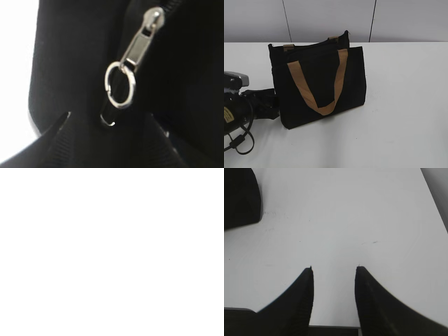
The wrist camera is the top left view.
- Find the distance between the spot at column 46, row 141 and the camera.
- 3.3 in.
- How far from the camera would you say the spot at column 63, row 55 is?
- 5.2 in.
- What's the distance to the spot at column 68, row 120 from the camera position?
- 4.0 in.
